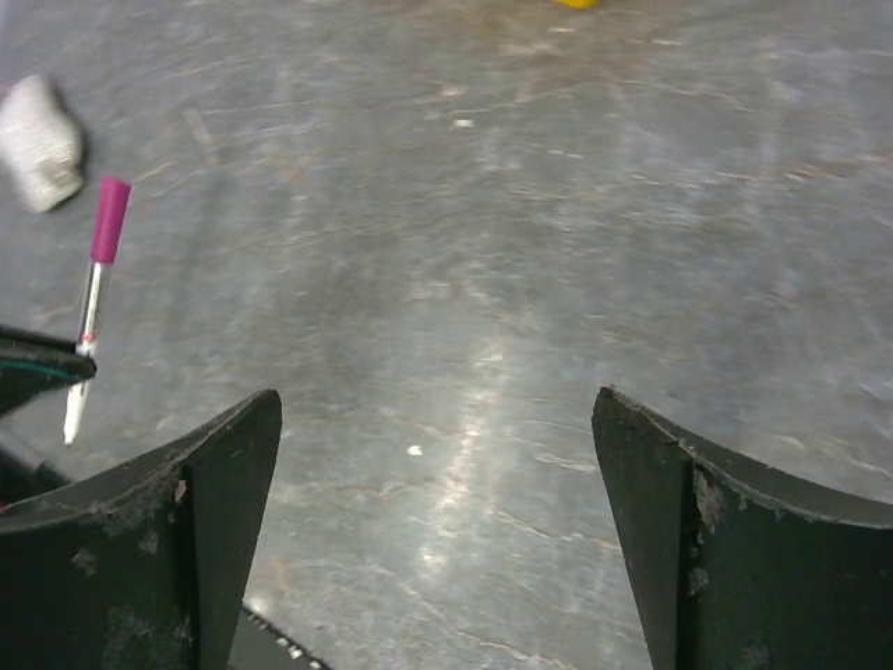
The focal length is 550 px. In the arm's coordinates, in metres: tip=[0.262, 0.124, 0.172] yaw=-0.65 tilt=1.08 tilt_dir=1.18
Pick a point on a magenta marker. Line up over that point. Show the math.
Magenta marker: at (113, 189)
Spot straight below the gripper: (565, 405)
Error right in the image ≈ -0.174 m
Error up in the image ≈ 0.101 m
Image right, in the arm's axes = (cos(yaw), sin(yaw)) = (cos(-0.65), sin(-0.65)) = (0.796, -0.605)
Image up, in the arm's axes = (-sin(yaw), cos(yaw)) = (0.605, 0.796)
Move = error right * image right + error up * image up = -0.174 * (0.796, -0.605) + 0.101 * (0.605, 0.796) = (-0.077, 0.186) m
Target = tip + move = (0.262, 0.124) + (-0.077, 0.186) = (0.185, 0.310) m
Distance to move = sqrt((-0.077)^2 + 0.186^2) = 0.201 m
Already lined up (within 0.02 m)? 0.201 >= 0.02, so no
